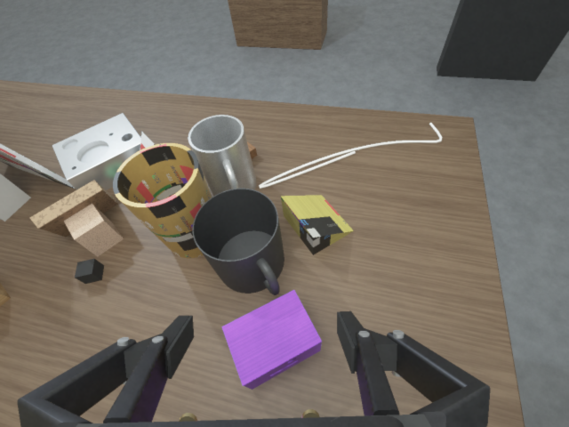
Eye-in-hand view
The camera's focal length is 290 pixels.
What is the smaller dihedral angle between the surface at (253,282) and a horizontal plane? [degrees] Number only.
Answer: 89
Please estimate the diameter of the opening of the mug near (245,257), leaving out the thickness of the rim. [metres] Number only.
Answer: 0.09
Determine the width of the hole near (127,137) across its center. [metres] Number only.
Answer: 0.02
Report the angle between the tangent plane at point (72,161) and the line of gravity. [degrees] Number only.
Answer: 89
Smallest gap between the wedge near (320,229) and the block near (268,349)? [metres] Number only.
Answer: 0.07
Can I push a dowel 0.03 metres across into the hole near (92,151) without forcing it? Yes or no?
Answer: yes
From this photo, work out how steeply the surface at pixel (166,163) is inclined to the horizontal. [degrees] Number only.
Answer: 88
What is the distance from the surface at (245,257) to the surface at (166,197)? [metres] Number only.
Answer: 0.18
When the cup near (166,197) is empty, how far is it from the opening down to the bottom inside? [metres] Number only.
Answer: 0.12
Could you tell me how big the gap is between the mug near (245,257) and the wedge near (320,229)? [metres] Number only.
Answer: 0.03
